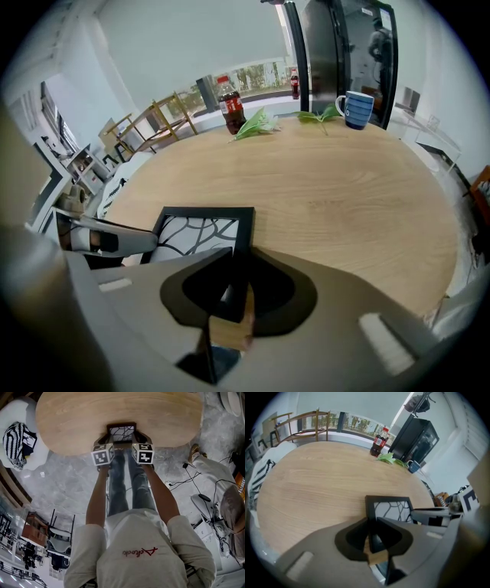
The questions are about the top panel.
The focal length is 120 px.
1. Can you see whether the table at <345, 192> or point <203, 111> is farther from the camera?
point <203, 111>
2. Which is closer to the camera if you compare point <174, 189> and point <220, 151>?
point <174, 189>
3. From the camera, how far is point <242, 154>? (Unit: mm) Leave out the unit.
235
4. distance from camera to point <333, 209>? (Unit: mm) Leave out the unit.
116
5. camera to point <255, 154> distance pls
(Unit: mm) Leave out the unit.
223
